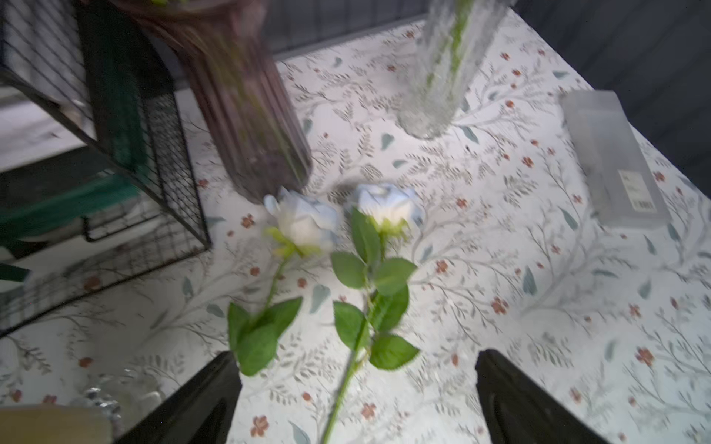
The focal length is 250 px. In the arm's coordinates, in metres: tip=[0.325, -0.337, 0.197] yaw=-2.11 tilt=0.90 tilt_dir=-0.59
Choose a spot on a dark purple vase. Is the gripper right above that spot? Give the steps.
Dark purple vase: pixel (251, 115)
Going straight down, the gripper lands at: (344, 350)
Gap right in the image ≈ -0.083 m
Gap up in the image ≈ 0.170 m
Image right, in the arm's axes = (cos(yaw), sin(yaw)) = (cos(-2.11), sin(-2.11)) = (-0.513, -0.858)
Image up, in the arm's axes = (-sin(yaw), cos(yaw)) = (0.858, -0.513)
Move = gap right * image right + gap up * image up = -0.083 * (-0.513, -0.858) + 0.170 * (0.858, -0.513) = (0.188, -0.016) m
Goal = tip + move = (0.325, -0.337) + (0.188, -0.016) = (0.513, -0.353) m
Distance to move = sqrt(0.188^2 + (-0.016)^2) = 0.189 m
Lined up (within 0.02 m)? 0.189 >= 0.02, so no
